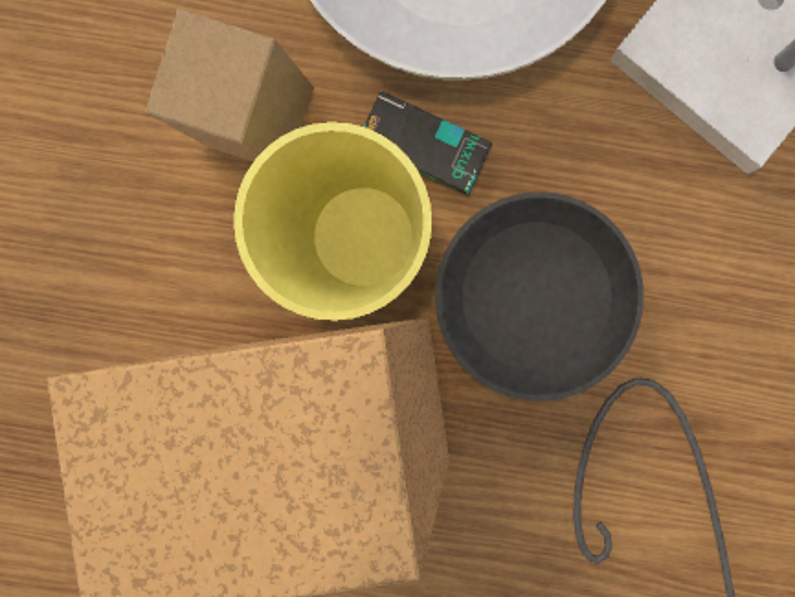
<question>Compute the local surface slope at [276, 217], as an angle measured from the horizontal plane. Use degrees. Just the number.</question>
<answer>83</answer>
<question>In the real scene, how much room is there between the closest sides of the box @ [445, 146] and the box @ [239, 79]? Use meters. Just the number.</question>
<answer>0.027</answer>
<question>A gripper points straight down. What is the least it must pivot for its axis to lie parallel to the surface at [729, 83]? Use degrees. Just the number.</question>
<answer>90</answer>
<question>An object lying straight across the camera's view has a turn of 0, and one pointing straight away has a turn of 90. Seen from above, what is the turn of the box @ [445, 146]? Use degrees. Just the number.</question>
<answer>25</answer>
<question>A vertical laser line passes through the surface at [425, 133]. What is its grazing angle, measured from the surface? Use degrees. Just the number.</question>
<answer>90</answer>
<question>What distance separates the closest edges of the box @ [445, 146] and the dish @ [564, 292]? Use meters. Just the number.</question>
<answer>0.013</answer>
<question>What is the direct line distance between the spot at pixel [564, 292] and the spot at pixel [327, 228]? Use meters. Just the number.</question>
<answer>0.109</answer>
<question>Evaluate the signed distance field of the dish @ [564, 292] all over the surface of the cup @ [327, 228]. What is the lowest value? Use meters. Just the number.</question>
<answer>0.009</answer>
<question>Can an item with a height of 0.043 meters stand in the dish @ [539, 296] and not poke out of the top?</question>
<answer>nope</answer>
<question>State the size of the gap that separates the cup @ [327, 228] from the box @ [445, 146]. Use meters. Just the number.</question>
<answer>0.010</answer>
